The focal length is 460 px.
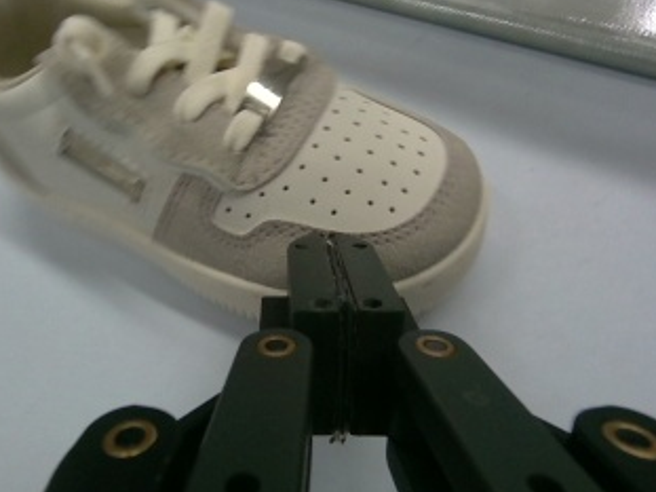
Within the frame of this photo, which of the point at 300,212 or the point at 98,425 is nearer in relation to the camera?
the point at 98,425

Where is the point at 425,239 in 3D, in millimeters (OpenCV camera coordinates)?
(22, -1, 108)

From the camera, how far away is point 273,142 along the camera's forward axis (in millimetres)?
111

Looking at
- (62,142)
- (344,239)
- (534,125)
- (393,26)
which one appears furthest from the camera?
(393,26)

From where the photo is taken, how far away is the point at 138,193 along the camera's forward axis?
0.417 ft

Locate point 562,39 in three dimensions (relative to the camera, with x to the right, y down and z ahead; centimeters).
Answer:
(9.8, -8.7, 20.1)

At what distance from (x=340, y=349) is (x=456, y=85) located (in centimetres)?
15.4

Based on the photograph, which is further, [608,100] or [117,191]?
[608,100]

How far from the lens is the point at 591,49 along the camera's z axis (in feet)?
0.647

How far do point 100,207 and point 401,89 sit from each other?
12.9 cm

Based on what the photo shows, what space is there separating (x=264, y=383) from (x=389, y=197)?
61mm

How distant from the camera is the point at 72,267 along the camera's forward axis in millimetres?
146

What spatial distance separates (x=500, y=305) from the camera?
0.443 ft

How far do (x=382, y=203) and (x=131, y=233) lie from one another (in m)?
0.076

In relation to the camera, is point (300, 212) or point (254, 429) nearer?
point (254, 429)

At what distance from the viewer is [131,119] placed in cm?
11.7

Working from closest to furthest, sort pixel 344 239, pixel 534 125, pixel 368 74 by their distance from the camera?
pixel 344 239
pixel 534 125
pixel 368 74

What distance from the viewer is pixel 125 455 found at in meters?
0.050

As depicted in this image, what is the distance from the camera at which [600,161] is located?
0.167 m

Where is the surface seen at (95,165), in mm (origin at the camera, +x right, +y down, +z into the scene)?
(-66, -23, 125)

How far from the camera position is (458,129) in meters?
0.179

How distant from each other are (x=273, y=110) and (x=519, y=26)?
0.506 ft

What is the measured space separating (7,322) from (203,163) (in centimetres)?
8.2
